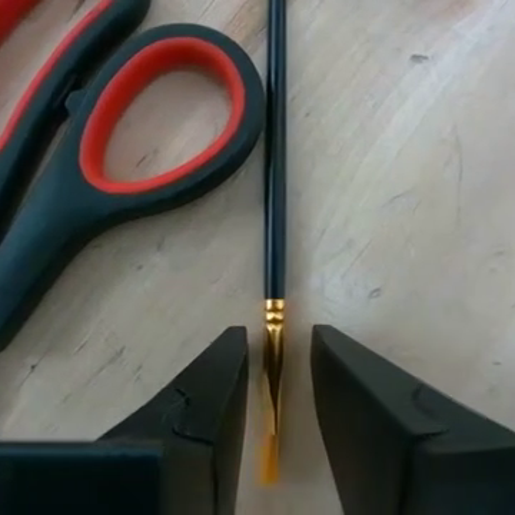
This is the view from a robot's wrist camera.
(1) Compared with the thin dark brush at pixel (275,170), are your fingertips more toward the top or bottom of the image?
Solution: Bottom
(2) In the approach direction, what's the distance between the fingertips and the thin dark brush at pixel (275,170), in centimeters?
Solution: 1.3 cm
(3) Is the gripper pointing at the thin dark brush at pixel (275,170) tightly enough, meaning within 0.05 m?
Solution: Yes
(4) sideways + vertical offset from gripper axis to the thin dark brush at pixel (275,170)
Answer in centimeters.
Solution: 0.2 cm left; 3.8 cm up
